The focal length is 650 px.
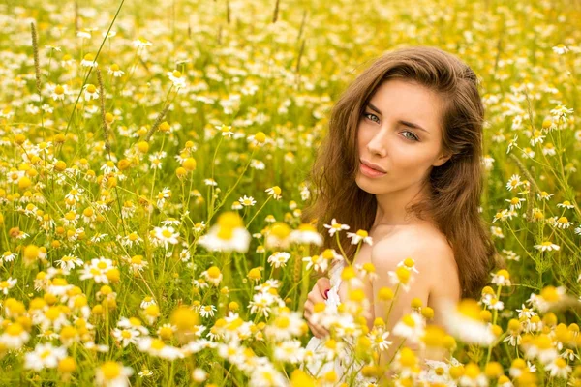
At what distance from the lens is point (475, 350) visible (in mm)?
1815

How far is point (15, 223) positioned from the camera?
2648 millimetres

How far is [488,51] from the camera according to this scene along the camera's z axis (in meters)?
5.74

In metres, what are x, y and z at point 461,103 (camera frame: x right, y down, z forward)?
(0.63, -0.33, 2.39)

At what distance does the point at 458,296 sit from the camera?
7.92 feet

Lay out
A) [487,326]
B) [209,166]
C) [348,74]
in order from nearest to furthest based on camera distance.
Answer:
[487,326] < [209,166] < [348,74]

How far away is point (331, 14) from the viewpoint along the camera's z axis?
7.98m

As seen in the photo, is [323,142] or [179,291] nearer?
[179,291]

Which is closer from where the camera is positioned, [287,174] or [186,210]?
[186,210]

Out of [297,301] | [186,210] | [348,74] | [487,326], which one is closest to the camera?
[487,326]

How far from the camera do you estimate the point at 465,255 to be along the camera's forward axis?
2.43 meters

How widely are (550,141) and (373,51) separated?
285 cm

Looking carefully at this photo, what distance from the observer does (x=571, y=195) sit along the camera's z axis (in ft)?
8.17

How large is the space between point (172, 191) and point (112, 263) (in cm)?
113

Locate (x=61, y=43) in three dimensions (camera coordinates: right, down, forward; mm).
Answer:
(-1739, -1144, 4922)

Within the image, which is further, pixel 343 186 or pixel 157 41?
pixel 157 41

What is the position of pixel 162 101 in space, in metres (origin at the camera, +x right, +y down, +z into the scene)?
(-0.77, -0.55, 3.87)

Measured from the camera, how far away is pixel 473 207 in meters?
2.58

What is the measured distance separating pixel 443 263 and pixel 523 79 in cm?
268

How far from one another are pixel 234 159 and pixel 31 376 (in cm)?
217

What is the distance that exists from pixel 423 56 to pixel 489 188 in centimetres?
143

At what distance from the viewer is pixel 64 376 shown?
1457mm

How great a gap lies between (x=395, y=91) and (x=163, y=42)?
11.8 ft
